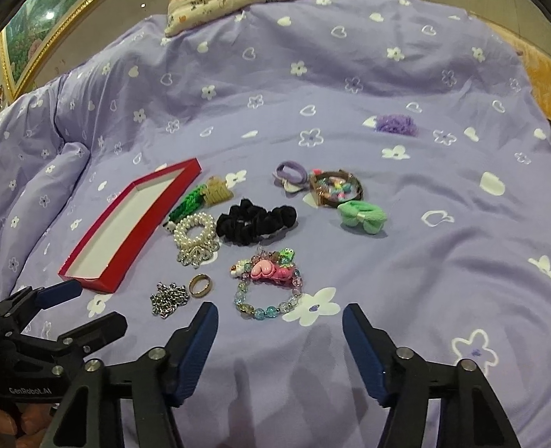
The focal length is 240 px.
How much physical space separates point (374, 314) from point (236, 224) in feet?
0.547

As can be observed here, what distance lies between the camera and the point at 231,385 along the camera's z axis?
0.129 metres

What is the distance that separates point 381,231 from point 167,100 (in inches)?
26.11

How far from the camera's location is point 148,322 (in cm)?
19.0

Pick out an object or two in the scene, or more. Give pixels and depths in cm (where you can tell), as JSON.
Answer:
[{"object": "pearl bracelet", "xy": [194, 230]}, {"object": "purple scrunchie", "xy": [397, 124], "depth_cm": 32.9}, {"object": "beaded charm bracelet", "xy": [269, 288]}, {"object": "silver chain", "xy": [168, 297]}, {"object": "empty red tray", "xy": [181, 172]}, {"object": "black scrunchie", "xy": [256, 220], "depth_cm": 24.6}]

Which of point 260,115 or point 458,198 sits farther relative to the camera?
point 260,115

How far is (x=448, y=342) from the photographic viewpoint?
0.117 m

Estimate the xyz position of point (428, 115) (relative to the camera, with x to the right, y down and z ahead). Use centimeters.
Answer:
(33.1, -24.7, 40.4)

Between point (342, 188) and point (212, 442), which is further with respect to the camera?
point (342, 188)

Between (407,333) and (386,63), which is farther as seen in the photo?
(386,63)

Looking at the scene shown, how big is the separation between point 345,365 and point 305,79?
0.600 m

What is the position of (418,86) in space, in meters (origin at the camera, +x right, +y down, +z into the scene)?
(0.329, -0.331, 0.415)

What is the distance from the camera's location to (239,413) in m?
0.115

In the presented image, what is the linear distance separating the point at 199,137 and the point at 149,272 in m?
0.397

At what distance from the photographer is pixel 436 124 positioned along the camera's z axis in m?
0.382

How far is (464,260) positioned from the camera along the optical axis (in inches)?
6.00

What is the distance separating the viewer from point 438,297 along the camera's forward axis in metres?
0.141

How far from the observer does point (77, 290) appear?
0.173 metres
